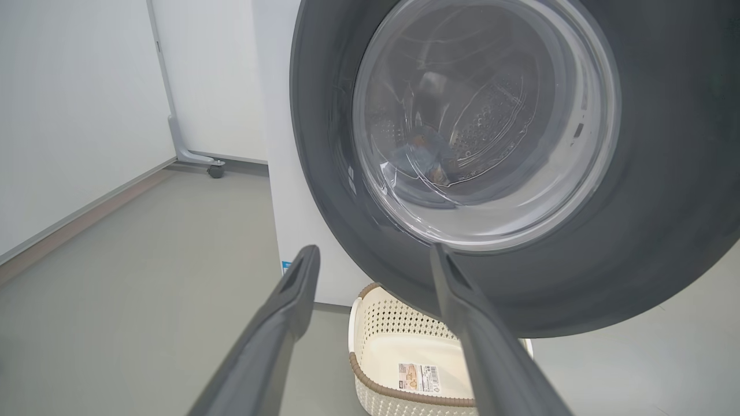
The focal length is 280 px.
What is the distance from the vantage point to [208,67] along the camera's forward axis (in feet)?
2.963

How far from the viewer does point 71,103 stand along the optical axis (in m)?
0.711

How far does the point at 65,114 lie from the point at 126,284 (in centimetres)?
48.8

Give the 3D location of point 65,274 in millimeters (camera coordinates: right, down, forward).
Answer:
(-725, 178, 636)

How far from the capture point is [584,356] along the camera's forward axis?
581 millimetres

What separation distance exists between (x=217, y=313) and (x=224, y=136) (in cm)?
66.1

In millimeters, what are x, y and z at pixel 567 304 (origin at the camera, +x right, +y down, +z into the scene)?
(218, 116, 306)

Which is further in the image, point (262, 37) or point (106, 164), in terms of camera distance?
point (106, 164)

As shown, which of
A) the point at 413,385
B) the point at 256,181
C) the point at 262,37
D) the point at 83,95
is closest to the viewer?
the point at 262,37

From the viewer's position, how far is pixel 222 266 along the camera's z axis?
700mm

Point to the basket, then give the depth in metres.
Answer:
[416,369], 0.550 metres

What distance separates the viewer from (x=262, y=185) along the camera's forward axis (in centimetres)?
100.8

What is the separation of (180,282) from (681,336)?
1205mm

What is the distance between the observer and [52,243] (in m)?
0.709

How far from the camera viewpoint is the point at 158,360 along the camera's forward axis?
50.4 centimetres

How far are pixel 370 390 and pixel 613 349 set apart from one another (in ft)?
1.901

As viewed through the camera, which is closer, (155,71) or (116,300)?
(116,300)

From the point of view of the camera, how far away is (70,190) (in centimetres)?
74.3
